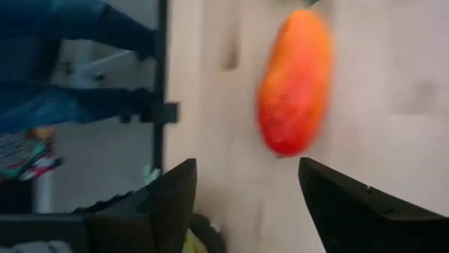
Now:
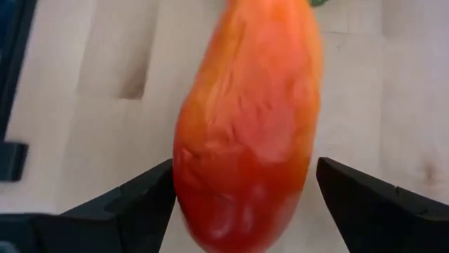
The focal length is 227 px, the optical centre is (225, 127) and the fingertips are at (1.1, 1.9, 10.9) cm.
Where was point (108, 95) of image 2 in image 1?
[217, 70]
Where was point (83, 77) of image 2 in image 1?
[203, 59]
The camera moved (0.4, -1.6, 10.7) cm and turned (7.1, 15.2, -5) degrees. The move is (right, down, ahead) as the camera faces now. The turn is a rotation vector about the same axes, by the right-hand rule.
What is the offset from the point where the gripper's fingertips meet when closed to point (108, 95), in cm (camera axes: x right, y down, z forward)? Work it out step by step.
In image 1: (217, 70)
Lens distortion: small
Corrected for the turn = (217, 70) rotated by (-7.1, -15.2, 5) degrees = (160, 94)
Disparity in x = 160 − 108 = 52 px
Pixels from centre = 160 − 225 = -65 px
Depth = (focal length × move right − pixels from centre × move ahead) / disparity = (227 × 0.4 − (-65) × 10.7) / 52 = (90.8 − (-695.5)) / 52 = 786.3 / 52 = 15.1 cm
Right of the camera = (x − centre x) × depth / focal length = (108 − 225) × 15.1 / 227 = -7.8 cm
Down from the camera = (y − centre y) × depth / focal length = (95 − 127) × 15.1 / 227 = -2.1 cm
Offset = (right, down, depth) − fingertips = (-7.8, -2.1, 15.1) − (1.1, 1.9, 10.9) = (-8.9, -4.0, 4.2) cm
Between the fingers? no
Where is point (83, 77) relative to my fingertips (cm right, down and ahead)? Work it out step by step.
In image 1: (203, 59)
Lens distortion: small
Corrected for the turn = (203, 59) rotated by (-7.1, -15.2, 5) degrees = (146, 81)
Disparity in x = 146 − 83 = 63 px
Pixels from centre = 146 − 225 = -79 px
Depth = (focal length × move right − pixels from centre × move ahead) / disparity = (227 × 0.4 − (-79) × 10.7) / 63 = (90.8 − (-845.3)) / 63 = 936.1 / 63 = 14.9 cm
Right of the camera = (x − centre x) × depth / focal length = (83 − 225) × 14.9 / 227 = -9.3 cm
Down from the camera = (y − centre y) × depth / focal length = (77 − 127) × 14.9 / 227 = -3.3 cm
Offset = (right, down, depth) − fingertips = (-9.3, -3.3, 14.9) − (1.1, 1.9, 10.9) = (-10.4, -5.2, 4.0) cm
Between the fingers? no
